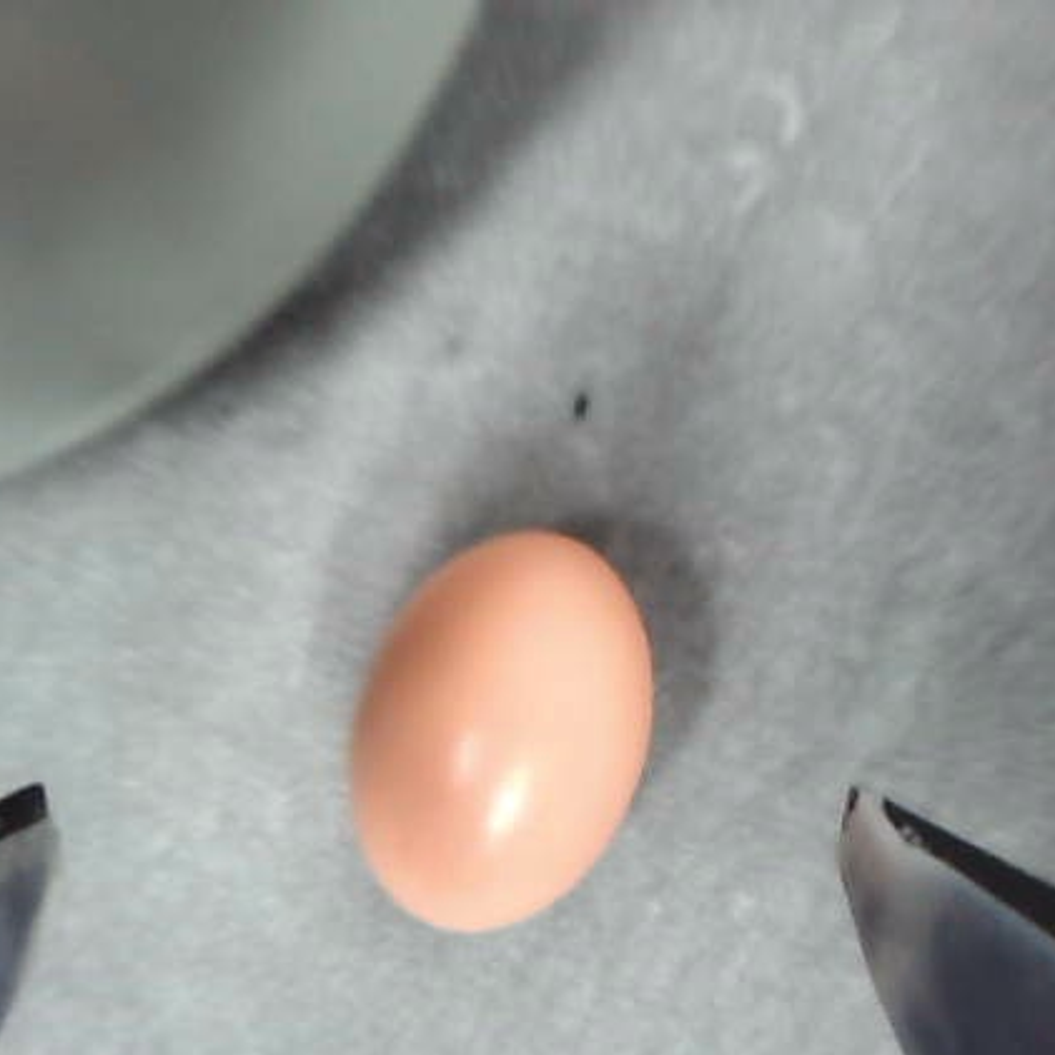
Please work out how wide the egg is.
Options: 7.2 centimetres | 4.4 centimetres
4.4 centimetres
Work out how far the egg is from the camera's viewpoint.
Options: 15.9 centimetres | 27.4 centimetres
15.9 centimetres
